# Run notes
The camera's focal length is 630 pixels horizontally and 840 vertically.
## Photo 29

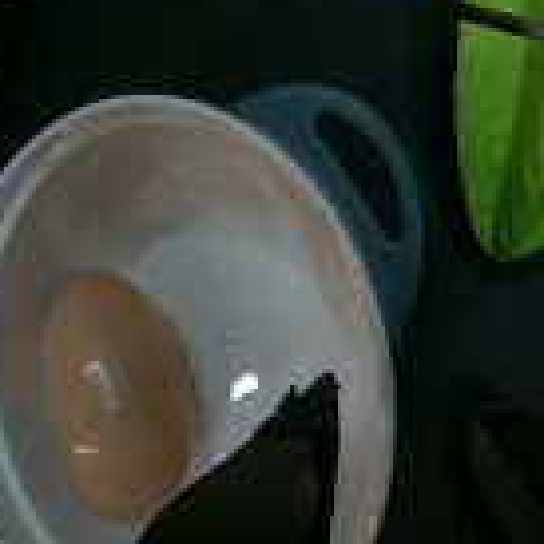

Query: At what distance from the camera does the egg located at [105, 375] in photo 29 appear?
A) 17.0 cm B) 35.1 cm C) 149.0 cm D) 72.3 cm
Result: A
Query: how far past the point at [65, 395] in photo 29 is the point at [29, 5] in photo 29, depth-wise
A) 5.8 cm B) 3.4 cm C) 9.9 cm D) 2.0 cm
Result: B
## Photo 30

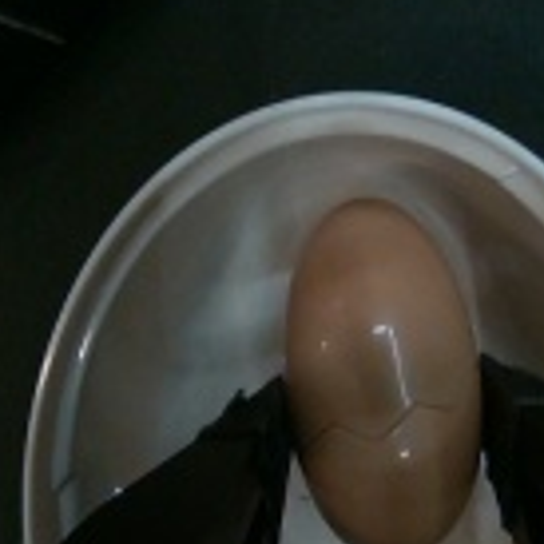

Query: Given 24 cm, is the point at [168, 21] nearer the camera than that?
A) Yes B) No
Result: A
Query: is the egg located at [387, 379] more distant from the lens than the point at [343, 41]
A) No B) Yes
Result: A
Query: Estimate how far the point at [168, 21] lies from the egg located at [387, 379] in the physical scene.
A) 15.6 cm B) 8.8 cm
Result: B
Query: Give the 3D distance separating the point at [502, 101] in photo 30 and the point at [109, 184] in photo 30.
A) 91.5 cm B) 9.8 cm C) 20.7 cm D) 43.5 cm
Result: B
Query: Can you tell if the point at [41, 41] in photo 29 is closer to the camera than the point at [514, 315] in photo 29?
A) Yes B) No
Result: B
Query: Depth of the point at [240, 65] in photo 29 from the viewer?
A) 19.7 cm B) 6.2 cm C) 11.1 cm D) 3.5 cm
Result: A
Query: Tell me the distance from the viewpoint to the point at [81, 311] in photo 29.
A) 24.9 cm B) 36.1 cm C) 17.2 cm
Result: C
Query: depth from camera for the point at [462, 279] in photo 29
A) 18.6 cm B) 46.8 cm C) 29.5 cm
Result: A
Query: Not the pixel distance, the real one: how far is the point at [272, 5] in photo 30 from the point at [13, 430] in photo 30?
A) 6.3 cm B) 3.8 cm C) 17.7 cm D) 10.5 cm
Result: D
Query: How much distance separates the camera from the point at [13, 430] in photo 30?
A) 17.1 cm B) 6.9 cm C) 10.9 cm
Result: A
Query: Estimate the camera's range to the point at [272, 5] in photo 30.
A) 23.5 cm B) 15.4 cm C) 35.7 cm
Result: B
